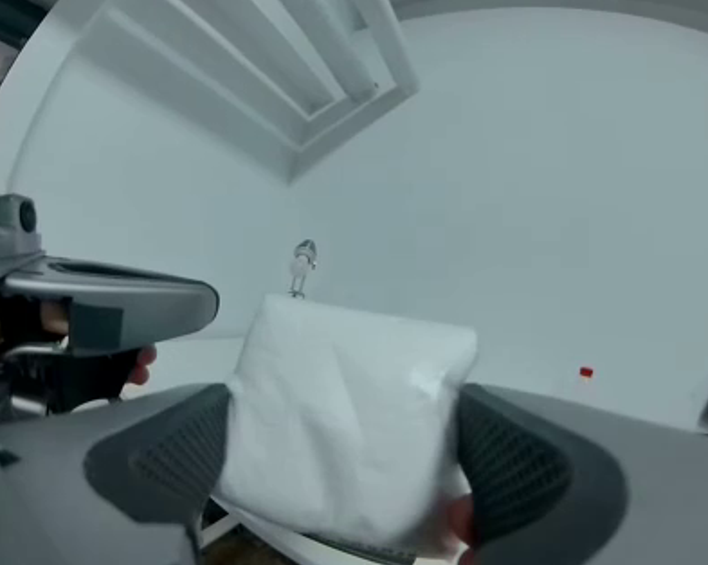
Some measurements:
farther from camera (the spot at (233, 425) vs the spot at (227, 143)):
the spot at (227, 143)
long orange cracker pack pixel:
not in view
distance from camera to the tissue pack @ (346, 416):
7.9 cm
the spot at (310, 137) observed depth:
113.1 cm
